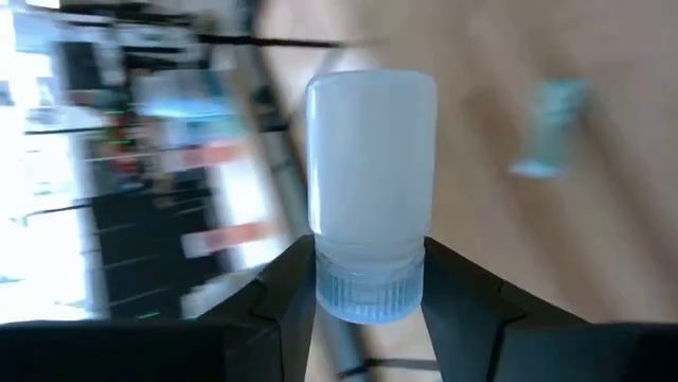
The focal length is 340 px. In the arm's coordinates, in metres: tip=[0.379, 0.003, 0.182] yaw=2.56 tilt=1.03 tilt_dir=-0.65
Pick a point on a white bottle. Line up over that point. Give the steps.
White bottle: pixel (370, 191)
Where the gripper would land: (629, 177)
Error right in the picture ≈ 0.011 m, ignoring height (the point only appears left of the landing spot because of the viewpoint)
Error up in the picture ≈ 0.025 m, ignoring height (the point only appears below the landing spot because of the viewpoint)
Picture right, in the arm's axes = (cos(yaw), sin(yaw)) = (cos(2.56), sin(2.56)) = (-0.836, 0.549)
Picture up, in the arm's axes = (-sin(yaw), cos(yaw)) = (-0.549, -0.836)
Move = error right × picture right + error up × picture up = 0.011 × (-0.836, 0.549) + 0.025 × (-0.549, -0.836) = (-0.023, -0.015) m
Goal = tip + move = (0.379, 0.003) + (-0.023, -0.015) = (0.356, -0.012) m
Distance to move = √((-0.023)² + (-0.015)²) = 0.027 m
Lined up to begin with (within 0.02 m)? 0.027 ≥ 0.02, so no
